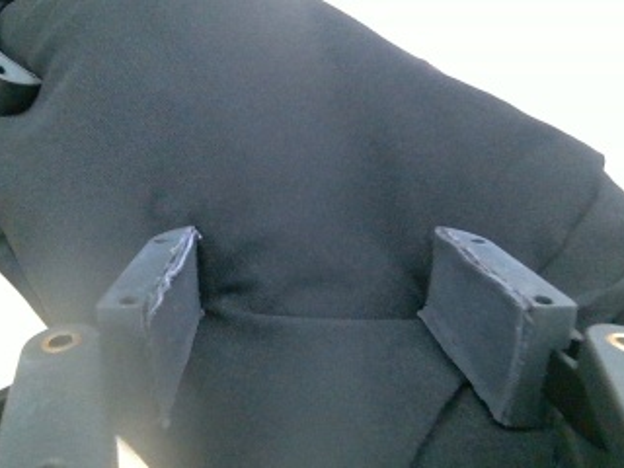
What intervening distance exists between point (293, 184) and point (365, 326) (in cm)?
4.2

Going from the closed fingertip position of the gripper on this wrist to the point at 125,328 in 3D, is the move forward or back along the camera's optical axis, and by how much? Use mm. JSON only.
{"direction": "back", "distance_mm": 50}

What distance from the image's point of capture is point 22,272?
12.9 centimetres

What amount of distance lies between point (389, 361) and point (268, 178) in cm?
5.7

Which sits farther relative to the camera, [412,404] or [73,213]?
[73,213]

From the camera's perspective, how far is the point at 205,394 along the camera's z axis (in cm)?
9.3

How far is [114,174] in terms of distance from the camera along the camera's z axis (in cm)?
12.5

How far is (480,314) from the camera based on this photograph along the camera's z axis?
0.268 ft

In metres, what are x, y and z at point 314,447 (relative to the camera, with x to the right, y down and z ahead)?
(0.000, 0.044, 0.087)

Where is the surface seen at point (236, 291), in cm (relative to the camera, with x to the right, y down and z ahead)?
(-1.9, 1.4, 10.6)

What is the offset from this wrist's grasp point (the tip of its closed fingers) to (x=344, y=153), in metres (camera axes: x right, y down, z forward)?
(0.010, -0.029, 0.006)

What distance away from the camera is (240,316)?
101mm

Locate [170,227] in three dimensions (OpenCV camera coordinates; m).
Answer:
(-0.040, -0.002, 0.117)

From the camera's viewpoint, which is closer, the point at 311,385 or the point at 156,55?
the point at 311,385

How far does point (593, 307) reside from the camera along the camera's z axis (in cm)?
10.4

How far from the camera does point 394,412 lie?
89 mm

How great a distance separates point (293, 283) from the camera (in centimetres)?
10.4

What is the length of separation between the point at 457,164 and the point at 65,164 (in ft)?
0.390

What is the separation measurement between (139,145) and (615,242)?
0.130 meters

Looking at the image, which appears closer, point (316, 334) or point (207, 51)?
point (316, 334)

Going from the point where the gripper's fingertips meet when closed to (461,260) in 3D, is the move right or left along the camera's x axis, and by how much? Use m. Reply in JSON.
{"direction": "right", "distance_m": 0.031}

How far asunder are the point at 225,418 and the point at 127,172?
7.7cm

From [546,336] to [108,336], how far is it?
0.227 ft

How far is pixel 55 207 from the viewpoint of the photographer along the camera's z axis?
125mm

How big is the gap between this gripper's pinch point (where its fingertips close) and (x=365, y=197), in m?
0.022
